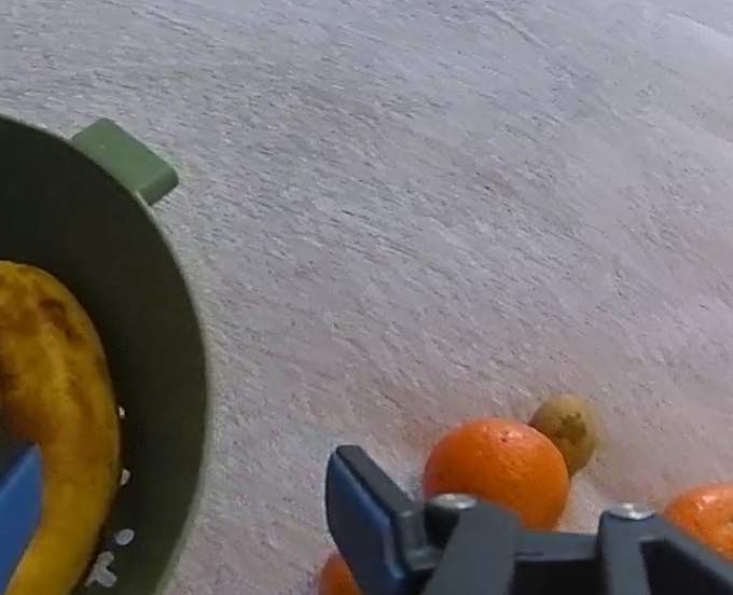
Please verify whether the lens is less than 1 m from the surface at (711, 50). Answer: Yes.
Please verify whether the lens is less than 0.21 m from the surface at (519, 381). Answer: No.
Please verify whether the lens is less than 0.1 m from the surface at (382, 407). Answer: No.
